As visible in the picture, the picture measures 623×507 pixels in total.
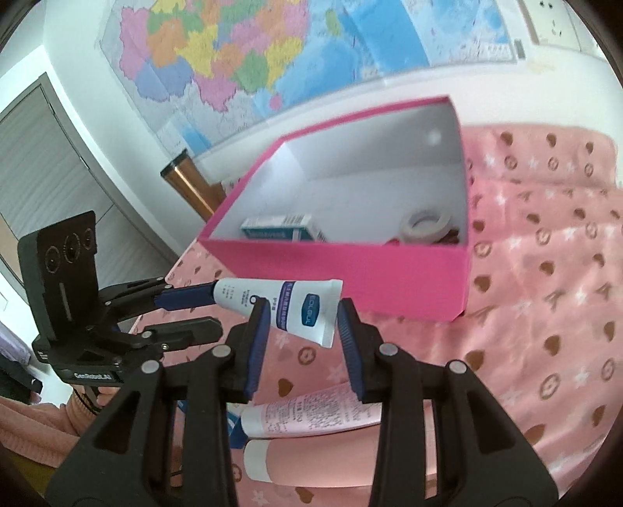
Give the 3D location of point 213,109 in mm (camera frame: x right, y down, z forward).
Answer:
(-200, -305, 453)

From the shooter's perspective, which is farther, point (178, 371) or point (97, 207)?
point (97, 207)

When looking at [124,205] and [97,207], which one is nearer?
[97,207]

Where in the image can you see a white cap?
[257,461]

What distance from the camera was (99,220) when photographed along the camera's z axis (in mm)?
1019

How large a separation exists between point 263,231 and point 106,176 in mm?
1378

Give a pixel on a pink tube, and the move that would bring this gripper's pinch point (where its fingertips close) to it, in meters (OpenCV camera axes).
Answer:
(311,417), offset (0.006, 0.094, 0.018)

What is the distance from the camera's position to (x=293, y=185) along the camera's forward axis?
0.427 metres

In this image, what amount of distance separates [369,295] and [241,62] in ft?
1.415

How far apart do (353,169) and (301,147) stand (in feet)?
0.322

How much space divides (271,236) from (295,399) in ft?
0.633

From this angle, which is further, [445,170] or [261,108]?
[261,108]

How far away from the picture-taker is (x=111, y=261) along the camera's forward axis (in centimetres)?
108.1

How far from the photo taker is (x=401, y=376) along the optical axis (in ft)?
0.201

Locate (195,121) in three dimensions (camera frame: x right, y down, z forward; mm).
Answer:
(-269, -312, 505)

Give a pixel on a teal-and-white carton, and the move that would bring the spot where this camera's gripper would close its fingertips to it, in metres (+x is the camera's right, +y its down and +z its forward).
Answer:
[282, 230], offset (-0.025, -0.053, 0.150)

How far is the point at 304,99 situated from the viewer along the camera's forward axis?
35.5 cm

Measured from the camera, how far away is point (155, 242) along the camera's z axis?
131.5cm

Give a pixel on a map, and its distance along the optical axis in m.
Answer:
(233,51), 0.317 m

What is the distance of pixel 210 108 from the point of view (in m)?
0.454

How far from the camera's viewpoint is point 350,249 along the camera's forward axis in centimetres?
15.0
